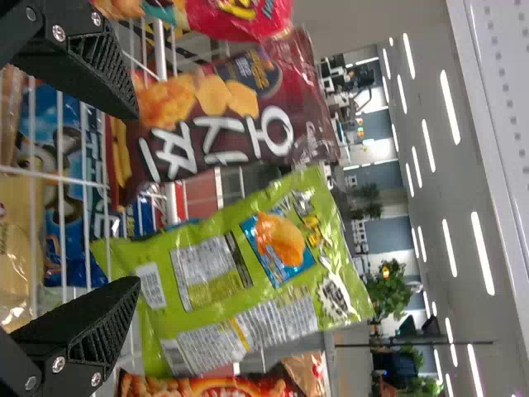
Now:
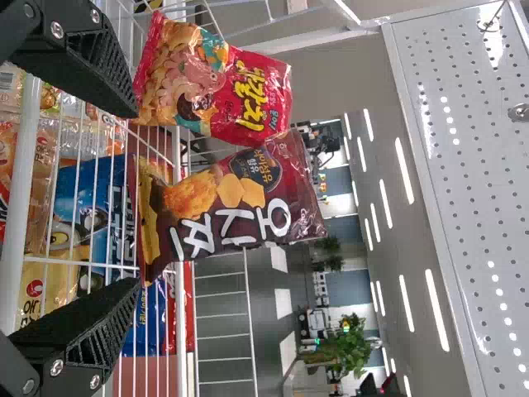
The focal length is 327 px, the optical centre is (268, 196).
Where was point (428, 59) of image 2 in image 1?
out of view
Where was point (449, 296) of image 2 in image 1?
[497, 212]
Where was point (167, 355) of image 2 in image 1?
hidden
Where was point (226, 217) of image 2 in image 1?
[209, 127]
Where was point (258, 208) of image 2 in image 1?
[249, 117]
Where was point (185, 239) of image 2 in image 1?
[158, 153]
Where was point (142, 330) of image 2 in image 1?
hidden
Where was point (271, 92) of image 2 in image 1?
out of view
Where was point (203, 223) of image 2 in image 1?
[180, 135]
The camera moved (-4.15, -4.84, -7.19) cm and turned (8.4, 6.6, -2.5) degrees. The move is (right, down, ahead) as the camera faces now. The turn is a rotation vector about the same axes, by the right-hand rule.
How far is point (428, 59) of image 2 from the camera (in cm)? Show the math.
In image 1: out of view, so can't triangulate
Depth by eye ~ 44.7 cm
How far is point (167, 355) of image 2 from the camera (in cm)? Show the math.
In image 1: hidden, so can't triangulate
Depth by eye ~ 41.0 cm
